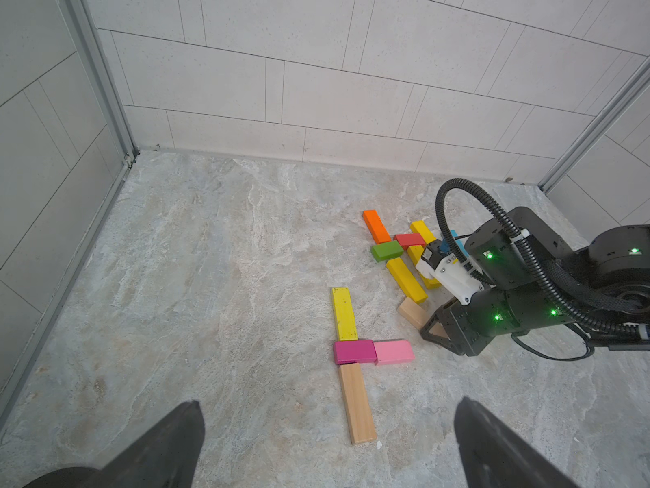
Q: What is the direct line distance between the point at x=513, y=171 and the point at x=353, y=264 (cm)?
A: 64 centimetres.
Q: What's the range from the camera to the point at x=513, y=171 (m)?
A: 0.80 metres.
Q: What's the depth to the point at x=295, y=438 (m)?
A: 0.31 metres.
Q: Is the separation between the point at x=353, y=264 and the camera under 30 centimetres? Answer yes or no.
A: No.
